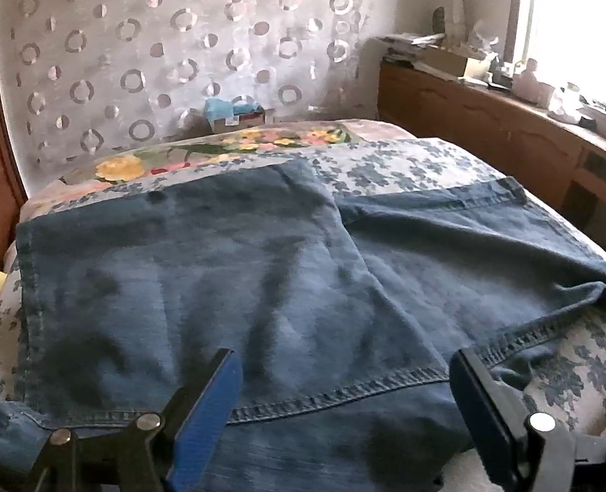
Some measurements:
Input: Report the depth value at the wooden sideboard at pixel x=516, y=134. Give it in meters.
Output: 1.23 m
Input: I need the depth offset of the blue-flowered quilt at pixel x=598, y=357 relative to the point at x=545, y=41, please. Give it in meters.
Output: -1.06 m
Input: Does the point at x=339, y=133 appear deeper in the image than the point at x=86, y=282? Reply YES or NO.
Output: YES
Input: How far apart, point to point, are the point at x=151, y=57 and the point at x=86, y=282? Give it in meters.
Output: 1.90 m
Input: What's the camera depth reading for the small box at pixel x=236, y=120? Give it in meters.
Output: 1.80 m
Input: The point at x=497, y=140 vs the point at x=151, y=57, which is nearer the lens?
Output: the point at x=497, y=140
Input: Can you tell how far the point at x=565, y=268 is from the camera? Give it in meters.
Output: 0.24 m
